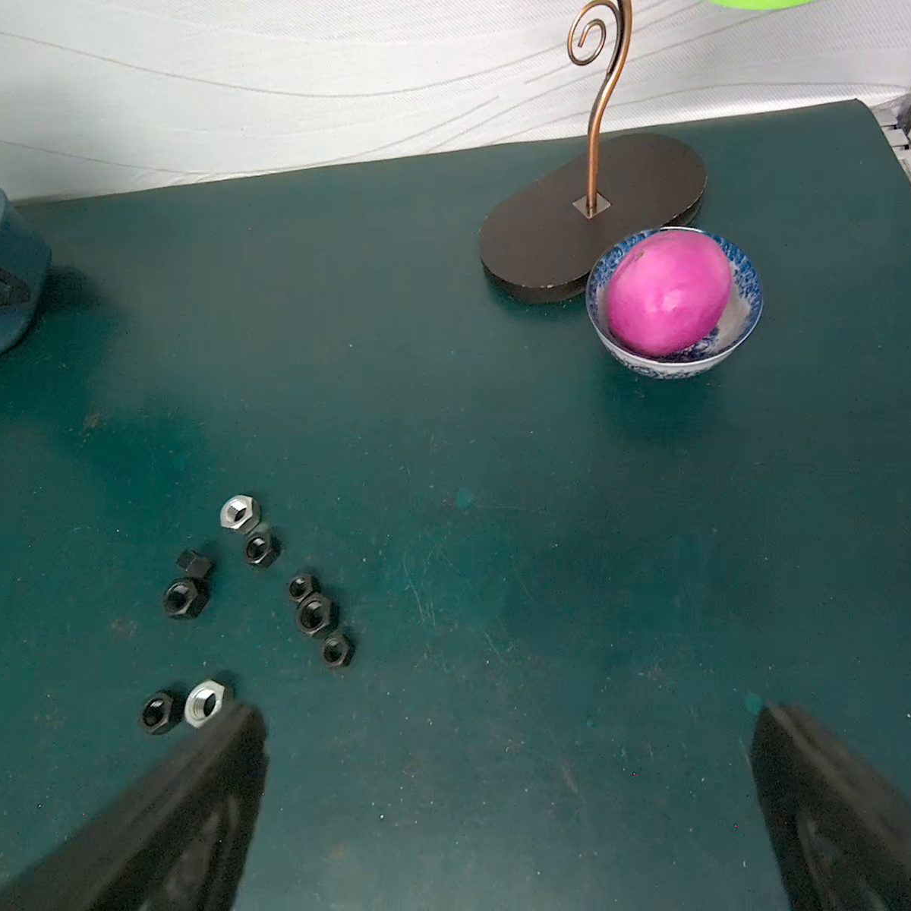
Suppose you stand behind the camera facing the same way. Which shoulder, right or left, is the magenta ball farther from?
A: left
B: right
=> A
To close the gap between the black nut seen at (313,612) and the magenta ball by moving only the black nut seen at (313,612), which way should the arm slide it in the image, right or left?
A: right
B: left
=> A
